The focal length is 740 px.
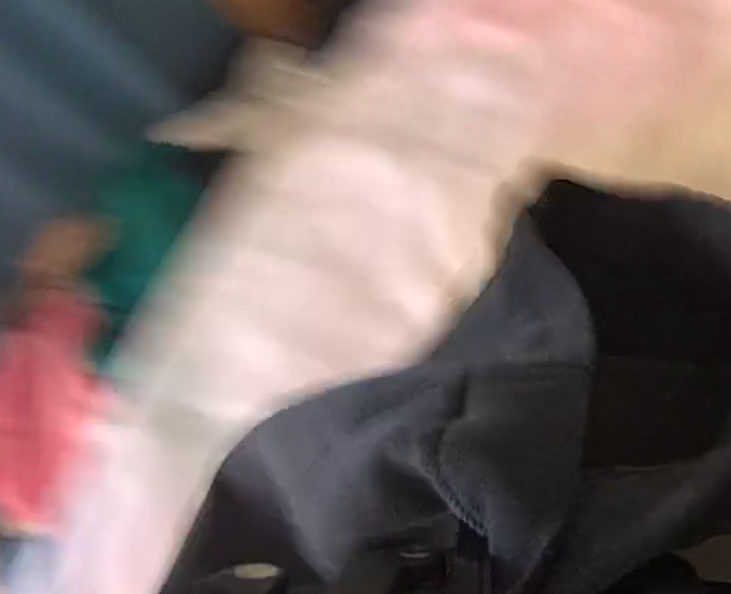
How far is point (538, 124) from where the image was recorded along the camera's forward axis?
0.401 meters

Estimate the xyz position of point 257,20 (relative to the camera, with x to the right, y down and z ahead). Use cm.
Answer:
(-23.2, -54.8, 140.4)

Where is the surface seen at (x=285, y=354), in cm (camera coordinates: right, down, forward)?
(-4.9, 3.4, 44.7)

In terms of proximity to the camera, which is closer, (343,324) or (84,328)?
(343,324)

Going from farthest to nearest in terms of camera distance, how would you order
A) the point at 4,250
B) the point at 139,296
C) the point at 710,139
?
the point at 4,250, the point at 139,296, the point at 710,139

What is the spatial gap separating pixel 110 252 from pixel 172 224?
0.140 metres

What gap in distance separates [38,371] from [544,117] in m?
1.045

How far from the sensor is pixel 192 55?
1462mm

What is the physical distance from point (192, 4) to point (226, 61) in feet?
0.481

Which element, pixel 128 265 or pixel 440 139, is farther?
pixel 128 265

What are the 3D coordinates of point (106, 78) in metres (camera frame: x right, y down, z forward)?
(-0.529, -0.434, 1.379)

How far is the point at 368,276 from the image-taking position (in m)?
0.432

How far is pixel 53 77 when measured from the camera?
132.9 centimetres

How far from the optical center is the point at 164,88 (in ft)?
4.661

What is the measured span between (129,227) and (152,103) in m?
0.469

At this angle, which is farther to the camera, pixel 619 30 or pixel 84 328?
pixel 84 328

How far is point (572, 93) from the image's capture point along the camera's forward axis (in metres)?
0.396

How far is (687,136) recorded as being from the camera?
310 mm

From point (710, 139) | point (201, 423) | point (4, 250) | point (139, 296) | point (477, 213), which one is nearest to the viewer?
point (710, 139)

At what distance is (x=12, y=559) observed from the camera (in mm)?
1179

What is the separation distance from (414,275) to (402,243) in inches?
1.34

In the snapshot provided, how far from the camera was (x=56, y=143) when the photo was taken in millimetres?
1343

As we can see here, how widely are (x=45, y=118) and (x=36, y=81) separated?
7.9 cm
